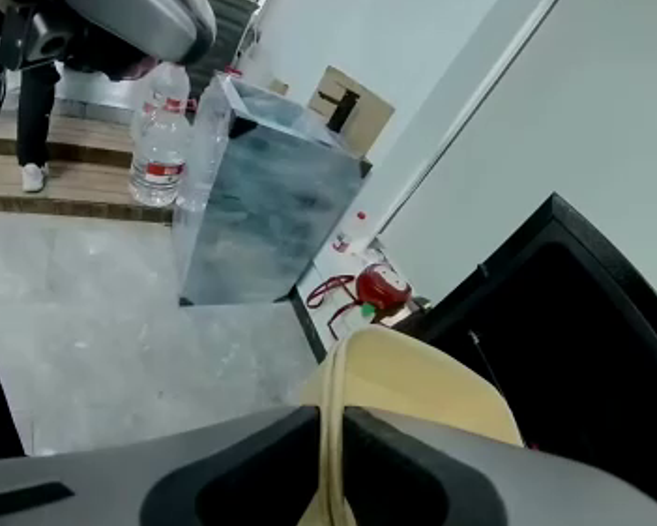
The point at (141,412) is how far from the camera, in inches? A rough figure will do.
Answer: 30 in
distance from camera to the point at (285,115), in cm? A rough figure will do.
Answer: 115 cm
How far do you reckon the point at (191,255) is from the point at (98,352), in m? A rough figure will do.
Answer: 0.49 m
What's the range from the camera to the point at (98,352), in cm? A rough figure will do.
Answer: 81 cm
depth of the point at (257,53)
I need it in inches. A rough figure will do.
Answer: 81 in
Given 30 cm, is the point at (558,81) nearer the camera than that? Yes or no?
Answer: no
